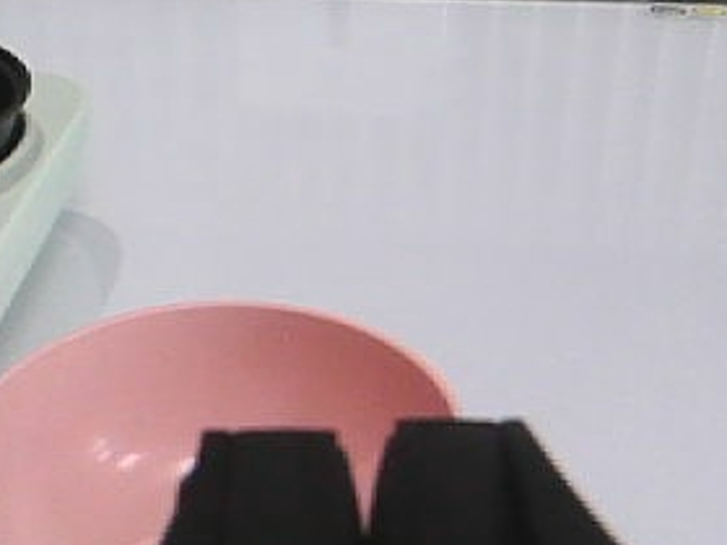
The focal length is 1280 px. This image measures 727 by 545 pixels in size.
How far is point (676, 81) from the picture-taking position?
2.476 ft

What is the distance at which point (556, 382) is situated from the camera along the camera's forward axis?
469mm

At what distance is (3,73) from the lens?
0.517 metres

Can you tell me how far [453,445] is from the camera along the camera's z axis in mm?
110

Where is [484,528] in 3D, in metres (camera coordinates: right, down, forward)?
(0.009, 0.019, 0.099)

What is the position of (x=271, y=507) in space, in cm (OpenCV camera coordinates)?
(-0.7, 1.8, 10.0)

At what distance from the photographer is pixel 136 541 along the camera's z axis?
14.48 inches

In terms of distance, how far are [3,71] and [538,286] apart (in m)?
0.237

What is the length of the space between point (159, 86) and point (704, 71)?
326mm

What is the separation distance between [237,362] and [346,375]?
33mm

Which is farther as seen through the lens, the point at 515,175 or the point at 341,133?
the point at 341,133

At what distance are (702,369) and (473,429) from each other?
0.386 metres

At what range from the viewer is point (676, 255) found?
1.837 feet

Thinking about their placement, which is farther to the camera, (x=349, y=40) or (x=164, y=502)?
(x=349, y=40)

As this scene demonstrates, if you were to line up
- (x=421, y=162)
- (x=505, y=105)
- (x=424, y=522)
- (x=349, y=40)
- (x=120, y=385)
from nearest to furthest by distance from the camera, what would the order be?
(x=424, y=522) < (x=120, y=385) < (x=421, y=162) < (x=505, y=105) < (x=349, y=40)

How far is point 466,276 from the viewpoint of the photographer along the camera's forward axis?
21.15 inches

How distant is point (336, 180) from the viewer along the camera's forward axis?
61.8 centimetres

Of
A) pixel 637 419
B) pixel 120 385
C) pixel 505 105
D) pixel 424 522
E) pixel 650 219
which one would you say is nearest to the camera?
pixel 424 522

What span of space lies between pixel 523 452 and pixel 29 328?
404 mm

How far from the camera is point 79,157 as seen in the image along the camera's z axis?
528 mm

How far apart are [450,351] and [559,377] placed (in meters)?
0.042

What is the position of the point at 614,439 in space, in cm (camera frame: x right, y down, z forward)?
(8.4, 5.6, 44.0)
